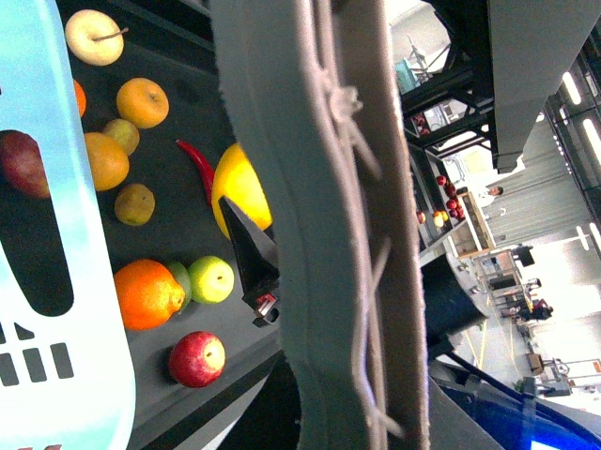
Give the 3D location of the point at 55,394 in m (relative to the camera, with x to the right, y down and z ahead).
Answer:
(-0.140, 0.095, 0.213)

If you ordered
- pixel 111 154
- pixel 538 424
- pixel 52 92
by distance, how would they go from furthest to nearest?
pixel 111 154 > pixel 538 424 > pixel 52 92

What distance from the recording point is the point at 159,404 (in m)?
0.520

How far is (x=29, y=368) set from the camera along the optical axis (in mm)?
213

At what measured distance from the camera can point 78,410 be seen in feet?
0.693

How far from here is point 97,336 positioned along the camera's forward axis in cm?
20.4

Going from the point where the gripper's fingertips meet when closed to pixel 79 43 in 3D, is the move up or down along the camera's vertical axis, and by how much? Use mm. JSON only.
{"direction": "up", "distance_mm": 298}

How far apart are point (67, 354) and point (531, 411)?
295 mm

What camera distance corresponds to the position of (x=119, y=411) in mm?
207

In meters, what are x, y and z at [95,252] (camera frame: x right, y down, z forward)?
(-0.107, 0.013, 0.195)

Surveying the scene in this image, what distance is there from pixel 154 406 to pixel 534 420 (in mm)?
461

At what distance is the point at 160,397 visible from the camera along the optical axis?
0.526 m

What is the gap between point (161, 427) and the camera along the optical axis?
50.9 cm

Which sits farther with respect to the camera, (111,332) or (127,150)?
(127,150)

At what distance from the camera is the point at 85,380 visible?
0.684 ft

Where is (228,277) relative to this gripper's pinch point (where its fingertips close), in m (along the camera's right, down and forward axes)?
(-0.127, 0.060, 0.519)

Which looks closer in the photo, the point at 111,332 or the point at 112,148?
the point at 111,332

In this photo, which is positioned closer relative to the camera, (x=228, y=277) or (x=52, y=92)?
(x=52, y=92)

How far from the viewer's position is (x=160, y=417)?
0.514 meters

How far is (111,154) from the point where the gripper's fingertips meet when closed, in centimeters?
48.7

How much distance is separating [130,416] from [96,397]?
0.022 meters

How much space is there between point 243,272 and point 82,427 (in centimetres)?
12.6

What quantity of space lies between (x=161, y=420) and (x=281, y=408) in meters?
0.538

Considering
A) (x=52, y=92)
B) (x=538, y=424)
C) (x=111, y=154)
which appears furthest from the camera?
(x=111, y=154)

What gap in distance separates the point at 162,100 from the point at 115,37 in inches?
4.40

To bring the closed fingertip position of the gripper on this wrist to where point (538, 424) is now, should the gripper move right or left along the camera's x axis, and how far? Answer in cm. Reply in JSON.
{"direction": "right", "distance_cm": 15.2}

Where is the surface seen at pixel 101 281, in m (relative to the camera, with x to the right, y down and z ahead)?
(-0.105, 0.028, 0.197)
